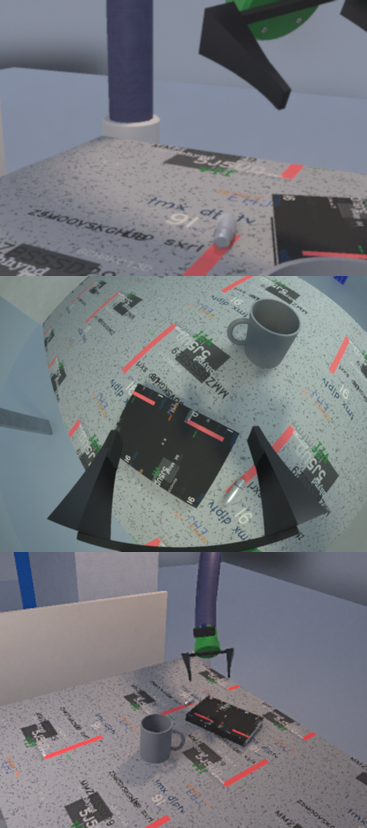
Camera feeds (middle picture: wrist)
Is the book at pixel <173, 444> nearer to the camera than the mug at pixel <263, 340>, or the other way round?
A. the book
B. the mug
B. the mug
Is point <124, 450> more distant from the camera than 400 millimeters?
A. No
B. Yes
A. No
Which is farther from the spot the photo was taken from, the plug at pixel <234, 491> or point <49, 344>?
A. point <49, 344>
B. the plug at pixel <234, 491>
A. point <49, 344>
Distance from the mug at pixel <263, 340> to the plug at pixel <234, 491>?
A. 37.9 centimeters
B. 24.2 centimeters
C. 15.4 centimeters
B. 24.2 centimeters
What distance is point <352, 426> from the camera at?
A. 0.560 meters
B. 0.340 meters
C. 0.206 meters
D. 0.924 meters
C. 0.206 meters
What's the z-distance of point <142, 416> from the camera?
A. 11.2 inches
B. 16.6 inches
A. 11.2 inches
